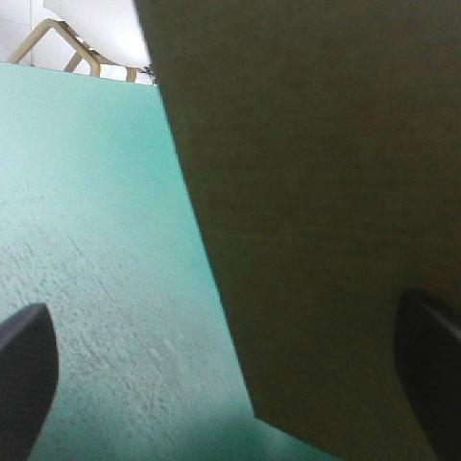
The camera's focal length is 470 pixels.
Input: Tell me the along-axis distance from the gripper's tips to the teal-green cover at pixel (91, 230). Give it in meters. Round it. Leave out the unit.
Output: 0.32
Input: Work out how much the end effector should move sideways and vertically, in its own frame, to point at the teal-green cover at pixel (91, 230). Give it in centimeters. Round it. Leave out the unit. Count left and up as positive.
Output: 12, -11
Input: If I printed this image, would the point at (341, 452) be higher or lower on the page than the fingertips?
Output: lower
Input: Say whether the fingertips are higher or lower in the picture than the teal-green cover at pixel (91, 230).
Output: lower
